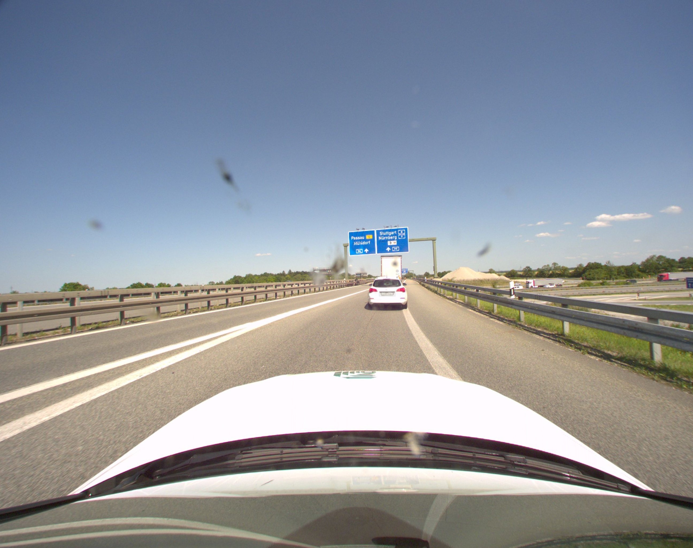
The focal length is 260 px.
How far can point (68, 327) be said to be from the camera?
29.3 ft

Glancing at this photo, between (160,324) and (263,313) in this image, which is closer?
(160,324)

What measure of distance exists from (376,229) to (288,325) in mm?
36748

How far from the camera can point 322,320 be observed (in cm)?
885

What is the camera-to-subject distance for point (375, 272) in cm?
3221

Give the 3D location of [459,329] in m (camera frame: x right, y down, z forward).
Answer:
(3.07, 1.58, 7.32)

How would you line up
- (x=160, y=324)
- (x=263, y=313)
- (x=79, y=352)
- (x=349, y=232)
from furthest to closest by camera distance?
1. (x=349, y=232)
2. (x=263, y=313)
3. (x=160, y=324)
4. (x=79, y=352)

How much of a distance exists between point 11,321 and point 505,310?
1504 cm

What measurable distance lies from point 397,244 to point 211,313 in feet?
113

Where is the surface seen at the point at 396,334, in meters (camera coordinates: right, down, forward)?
(1.17, 1.58, 6.71)

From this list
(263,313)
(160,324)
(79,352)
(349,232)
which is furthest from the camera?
(349,232)

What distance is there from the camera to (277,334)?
261 inches

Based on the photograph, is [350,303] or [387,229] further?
[387,229]

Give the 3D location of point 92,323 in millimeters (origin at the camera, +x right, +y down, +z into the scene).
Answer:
(-9713, 1883, 9730)

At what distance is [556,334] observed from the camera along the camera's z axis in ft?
21.7

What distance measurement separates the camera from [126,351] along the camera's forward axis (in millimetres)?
5266

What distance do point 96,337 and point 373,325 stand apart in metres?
7.32

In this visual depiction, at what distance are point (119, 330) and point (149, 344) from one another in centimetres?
283

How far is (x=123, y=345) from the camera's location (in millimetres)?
5749

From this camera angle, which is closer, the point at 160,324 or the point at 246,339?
the point at 246,339

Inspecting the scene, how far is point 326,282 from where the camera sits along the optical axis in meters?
31.2

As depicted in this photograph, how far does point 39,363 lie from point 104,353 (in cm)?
84

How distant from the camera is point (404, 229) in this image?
42.1 meters
